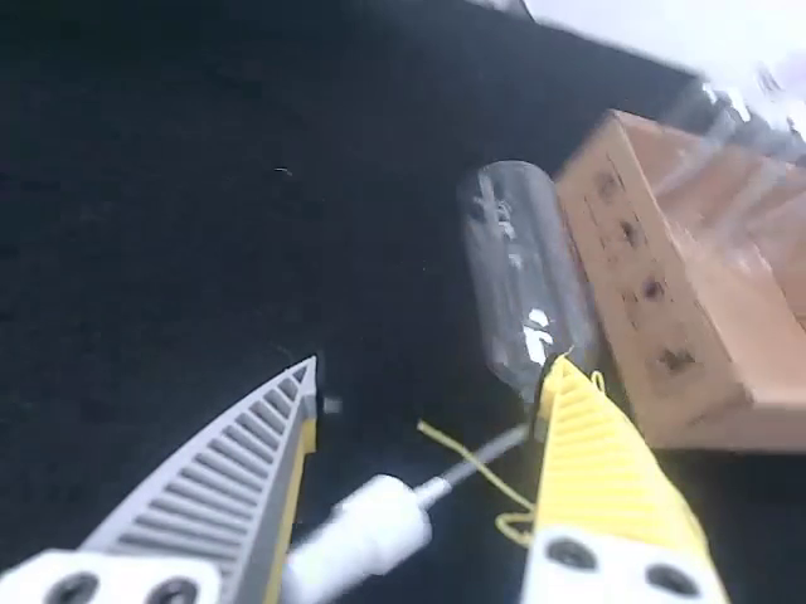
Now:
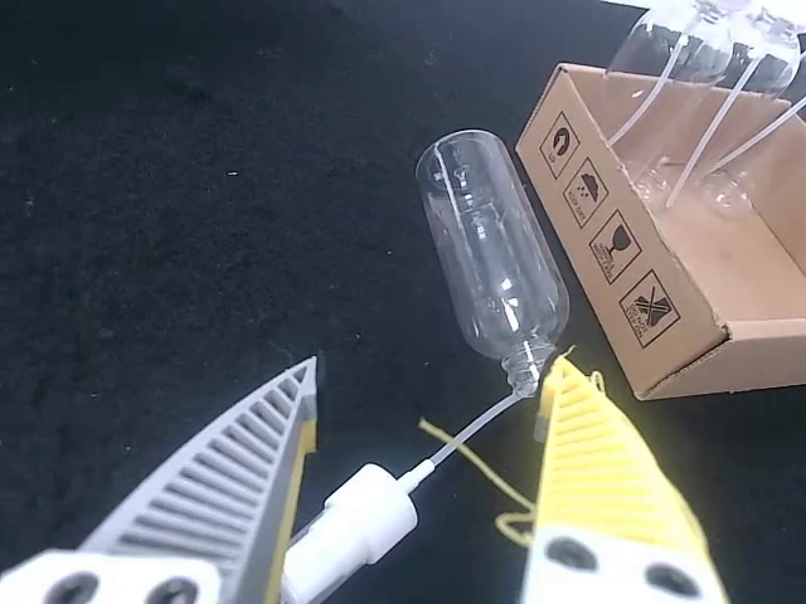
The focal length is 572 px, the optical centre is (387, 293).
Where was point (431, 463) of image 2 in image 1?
[447, 479]
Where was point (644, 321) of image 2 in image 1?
[666, 372]
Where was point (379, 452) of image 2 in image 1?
[394, 464]
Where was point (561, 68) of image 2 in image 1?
[612, 114]
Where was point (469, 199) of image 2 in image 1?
[507, 228]
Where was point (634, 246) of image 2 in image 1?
[665, 297]
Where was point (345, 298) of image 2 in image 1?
[378, 309]
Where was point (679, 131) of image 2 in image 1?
[720, 192]
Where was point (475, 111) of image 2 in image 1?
[522, 144]
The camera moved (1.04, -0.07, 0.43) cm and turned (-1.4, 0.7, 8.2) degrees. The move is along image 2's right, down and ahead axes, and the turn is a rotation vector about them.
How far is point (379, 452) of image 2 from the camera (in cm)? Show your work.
Match in image 1: (394, 464)
Lens distortion: small
Corrected for the turn = (394, 464) rotated by (1.4, -0.7, -8.2) degrees = (410, 447)
Parallax in x = 410 - 379 = 31 px
Pixels from centre = 410 - 387 = 23 px
Depth = (focal length · move right - pixels from centre · move ahead) / parallax = (572 · 1.04 - 23 · 0.43) / 31 = (594.88 - 9.89) / 31 = 584.99 / 31 = 18.9 cm
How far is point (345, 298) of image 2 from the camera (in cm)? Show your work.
Match in image 1: (378, 309)
Lens distortion: small
Corrected for the turn = (378, 309) rotated by (1.4, -0.7, -8.2) degrees = (372, 297)
Parallax in x = 372 - 345 = 27 px
Pixels from centre = 372 - 387 = -15 px
Depth = (focal length · move right - pixels from centre · move ahead) / parallax = (572 · 1.04 - (-15) · 0.43) / 27 = (594.88 - (-6.45)) / 27 = 601.33 / 27 = 22.3 cm
